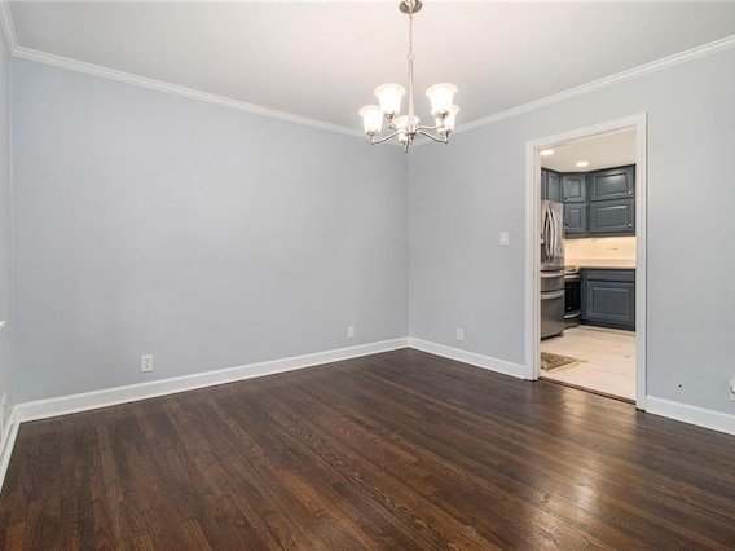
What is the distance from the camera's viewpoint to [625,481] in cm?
203

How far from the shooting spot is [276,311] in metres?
3.75

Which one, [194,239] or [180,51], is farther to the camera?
[194,239]

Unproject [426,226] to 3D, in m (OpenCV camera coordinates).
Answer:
(0.66, -0.55, 4.57)

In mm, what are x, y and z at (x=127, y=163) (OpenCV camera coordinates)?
(-1792, -834, 2924)

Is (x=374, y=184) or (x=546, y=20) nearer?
(x=546, y=20)

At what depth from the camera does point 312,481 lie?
6.55 ft

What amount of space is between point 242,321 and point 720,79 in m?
3.83

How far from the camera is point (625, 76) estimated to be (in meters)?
2.97

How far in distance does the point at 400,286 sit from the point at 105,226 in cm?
301

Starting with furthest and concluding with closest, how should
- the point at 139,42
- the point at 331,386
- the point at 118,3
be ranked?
1. the point at 331,386
2. the point at 139,42
3. the point at 118,3

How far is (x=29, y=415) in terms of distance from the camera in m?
2.60

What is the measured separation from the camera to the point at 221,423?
2.65 m

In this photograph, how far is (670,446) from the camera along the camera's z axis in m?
2.41

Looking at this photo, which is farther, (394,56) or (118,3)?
(394,56)

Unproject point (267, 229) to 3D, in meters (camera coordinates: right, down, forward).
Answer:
(-0.93, -0.42, 3.66)

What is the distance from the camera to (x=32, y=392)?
8.60 ft

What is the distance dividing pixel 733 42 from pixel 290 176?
3265mm

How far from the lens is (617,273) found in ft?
19.0

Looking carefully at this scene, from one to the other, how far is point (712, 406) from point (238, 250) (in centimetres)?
362

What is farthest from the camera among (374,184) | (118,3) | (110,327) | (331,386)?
(374,184)

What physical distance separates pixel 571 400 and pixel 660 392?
1.87ft

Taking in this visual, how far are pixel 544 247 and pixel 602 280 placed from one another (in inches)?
57.5
